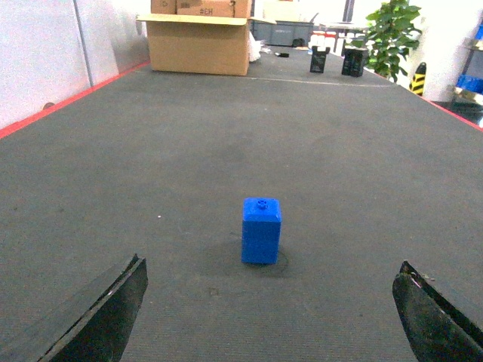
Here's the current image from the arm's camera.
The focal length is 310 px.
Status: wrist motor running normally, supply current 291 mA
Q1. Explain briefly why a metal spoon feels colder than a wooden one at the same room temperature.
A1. Metal conducts heat away from your hand faster than wood does.

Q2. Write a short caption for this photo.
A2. Blue block on a dark grey surface

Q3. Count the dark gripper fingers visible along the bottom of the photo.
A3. There are two gripper fingers visible.

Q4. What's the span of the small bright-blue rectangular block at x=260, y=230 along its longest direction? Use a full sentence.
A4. Measured along its longest side, the small bright-blue rectangular block at x=260, y=230 is about 3.3 inches.

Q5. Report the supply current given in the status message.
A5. The supply current is 291 mA.

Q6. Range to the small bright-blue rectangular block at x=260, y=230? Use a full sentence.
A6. The range from the camera to the small bright-blue rectangular block at x=260, y=230 is 14.0 inches.

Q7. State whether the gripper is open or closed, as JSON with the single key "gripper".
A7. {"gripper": "open"}

